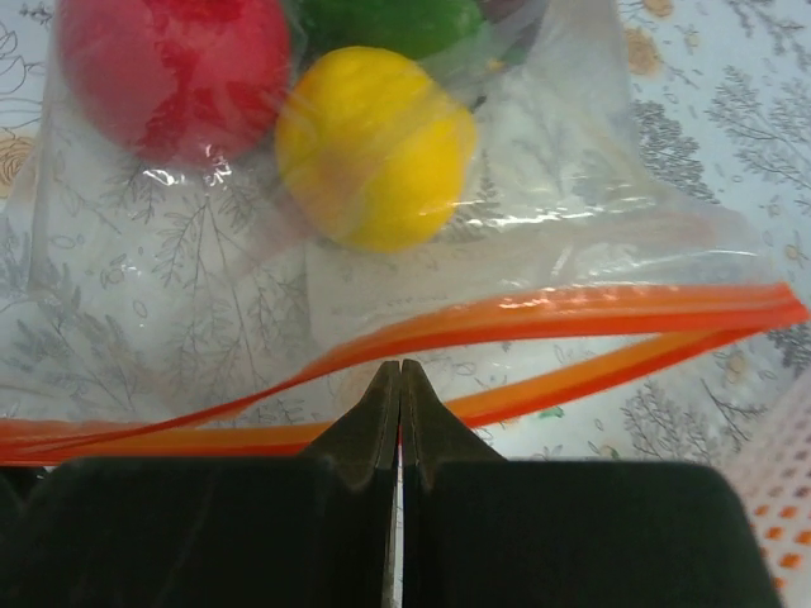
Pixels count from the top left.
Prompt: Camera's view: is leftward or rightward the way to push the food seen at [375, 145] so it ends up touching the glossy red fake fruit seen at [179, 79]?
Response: leftward

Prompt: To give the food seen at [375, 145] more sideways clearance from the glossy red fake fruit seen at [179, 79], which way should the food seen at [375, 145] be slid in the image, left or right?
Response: right

